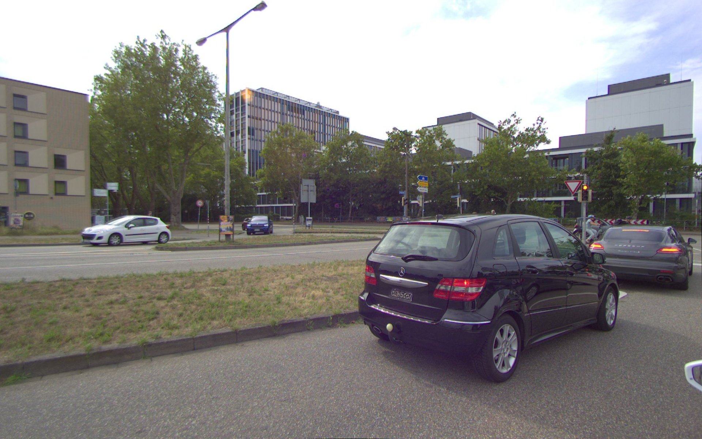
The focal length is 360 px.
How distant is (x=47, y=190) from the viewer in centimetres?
3858

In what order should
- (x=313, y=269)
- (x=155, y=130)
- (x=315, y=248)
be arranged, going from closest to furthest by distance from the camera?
1. (x=313, y=269)
2. (x=315, y=248)
3. (x=155, y=130)

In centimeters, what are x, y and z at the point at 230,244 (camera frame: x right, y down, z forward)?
(-541, 95, 1579)

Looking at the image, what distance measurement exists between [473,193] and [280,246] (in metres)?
36.2

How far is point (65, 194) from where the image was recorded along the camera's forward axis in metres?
39.7

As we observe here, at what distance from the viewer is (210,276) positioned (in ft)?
21.5

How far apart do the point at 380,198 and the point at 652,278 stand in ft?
148

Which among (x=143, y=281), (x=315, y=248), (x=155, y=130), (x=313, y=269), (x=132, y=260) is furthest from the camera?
(x=155, y=130)

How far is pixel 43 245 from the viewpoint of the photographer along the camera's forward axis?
15.2 metres

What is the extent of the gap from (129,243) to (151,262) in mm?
9447

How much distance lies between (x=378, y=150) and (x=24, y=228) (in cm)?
3824

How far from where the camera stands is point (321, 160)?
55847 millimetres

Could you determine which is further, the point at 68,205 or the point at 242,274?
the point at 68,205

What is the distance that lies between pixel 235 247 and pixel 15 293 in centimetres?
947

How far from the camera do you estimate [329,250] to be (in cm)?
1329

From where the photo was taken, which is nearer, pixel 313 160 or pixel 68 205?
pixel 68 205

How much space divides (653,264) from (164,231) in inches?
805

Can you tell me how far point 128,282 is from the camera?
5919mm

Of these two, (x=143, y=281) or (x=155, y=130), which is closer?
(x=143, y=281)

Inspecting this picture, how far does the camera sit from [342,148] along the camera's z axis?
54.0 m

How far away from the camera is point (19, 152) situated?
37942 mm

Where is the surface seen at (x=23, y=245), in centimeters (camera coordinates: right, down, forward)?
(-1362, 92, 1485)

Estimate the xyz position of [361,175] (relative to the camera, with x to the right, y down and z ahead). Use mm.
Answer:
(1157, -6600, 52728)
